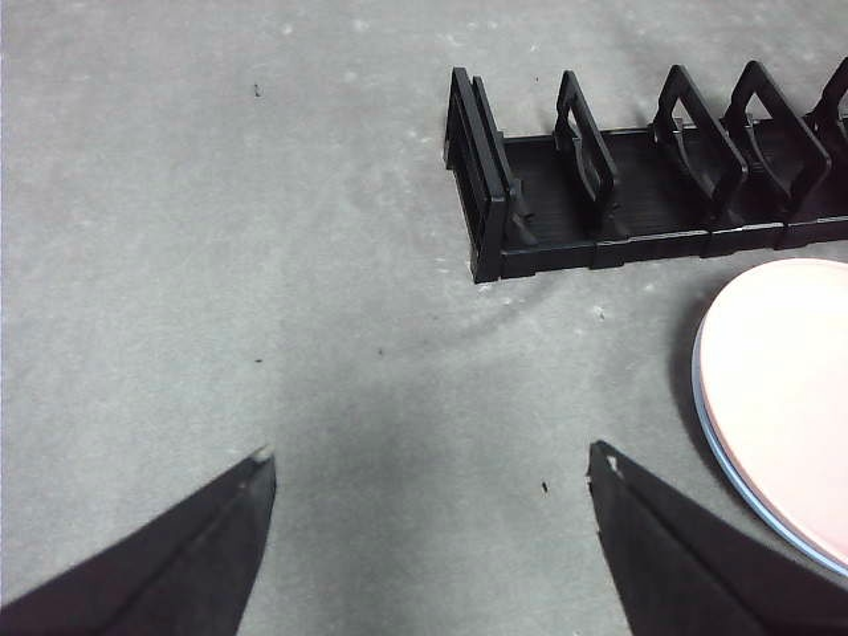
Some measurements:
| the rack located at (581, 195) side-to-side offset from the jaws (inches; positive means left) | -4.1 |
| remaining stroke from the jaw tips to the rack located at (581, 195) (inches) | 12.8 |
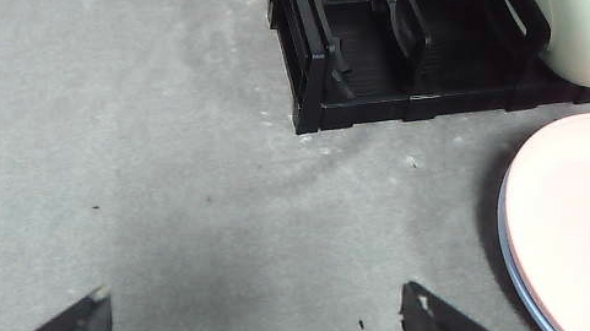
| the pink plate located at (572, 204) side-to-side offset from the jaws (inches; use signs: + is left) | -8.1 |
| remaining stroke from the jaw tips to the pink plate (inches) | 9.2 |
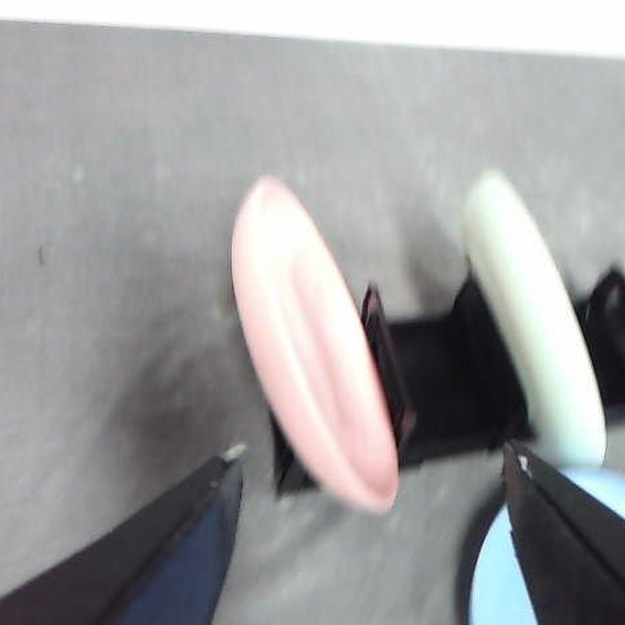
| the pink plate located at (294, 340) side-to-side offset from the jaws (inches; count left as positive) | +1.5 |
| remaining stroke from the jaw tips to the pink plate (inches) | 6.3 |
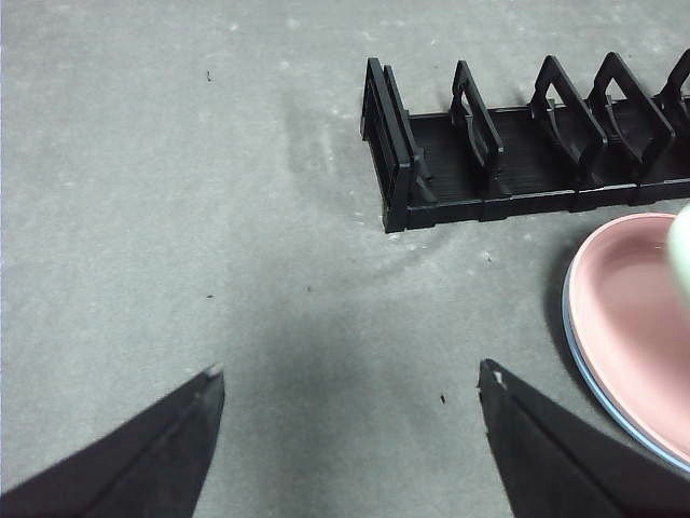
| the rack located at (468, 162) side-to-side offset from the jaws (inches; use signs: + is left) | -4.0 |
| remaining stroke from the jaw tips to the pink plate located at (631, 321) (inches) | 8.5 |
